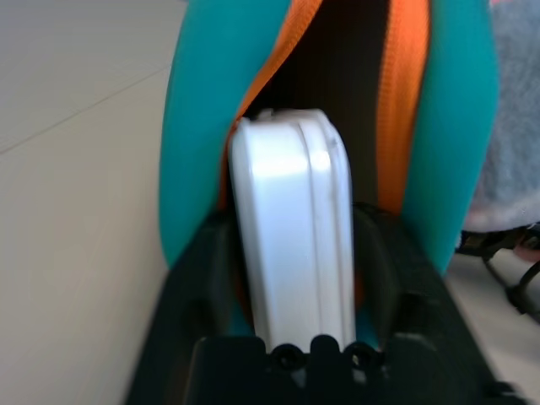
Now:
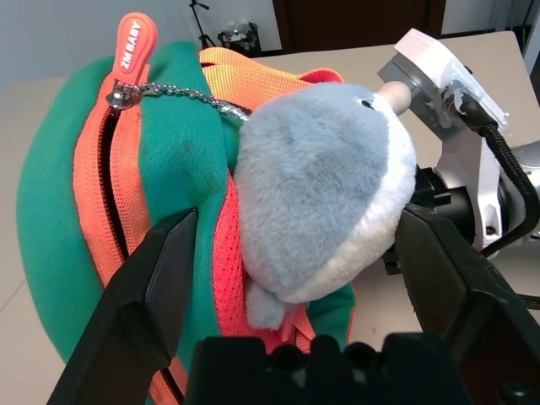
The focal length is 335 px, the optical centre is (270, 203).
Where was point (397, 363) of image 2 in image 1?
on the gripper
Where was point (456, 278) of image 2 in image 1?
on the gripper
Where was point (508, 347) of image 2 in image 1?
on the gripper
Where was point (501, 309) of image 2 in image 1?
on the gripper
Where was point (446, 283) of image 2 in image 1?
on the gripper
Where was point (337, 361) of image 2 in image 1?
on the gripper
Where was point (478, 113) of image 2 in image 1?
out of view
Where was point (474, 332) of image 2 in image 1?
on the gripper
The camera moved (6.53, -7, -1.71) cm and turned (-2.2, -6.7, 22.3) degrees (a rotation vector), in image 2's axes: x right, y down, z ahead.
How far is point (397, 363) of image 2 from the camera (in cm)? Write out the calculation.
In image 1: it moves with the camera, so can't triangulate
Depth by eye ≈ 6.0 cm
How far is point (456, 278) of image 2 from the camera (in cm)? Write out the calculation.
In image 1: it moves with the camera, so can't triangulate
Depth by eye ≈ 7.8 cm
